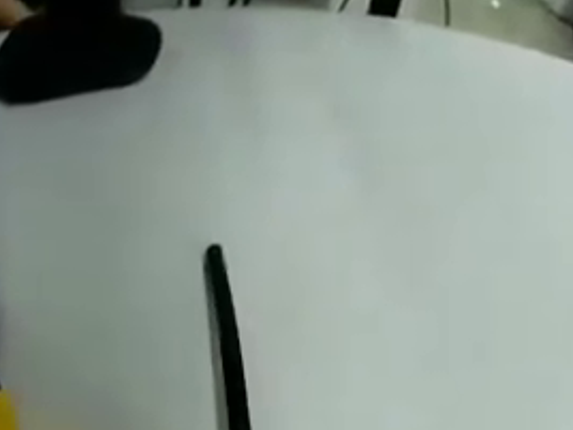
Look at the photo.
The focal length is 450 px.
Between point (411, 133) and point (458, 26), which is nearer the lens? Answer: point (411, 133)
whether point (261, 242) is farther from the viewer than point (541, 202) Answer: nope
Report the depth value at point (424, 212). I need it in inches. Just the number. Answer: 7.9
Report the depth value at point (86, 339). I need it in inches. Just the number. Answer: 5.4
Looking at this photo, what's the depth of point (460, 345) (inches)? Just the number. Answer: 6.2
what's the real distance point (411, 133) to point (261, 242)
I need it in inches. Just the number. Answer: 4.5
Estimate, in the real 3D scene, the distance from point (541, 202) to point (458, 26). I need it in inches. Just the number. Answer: 102.6
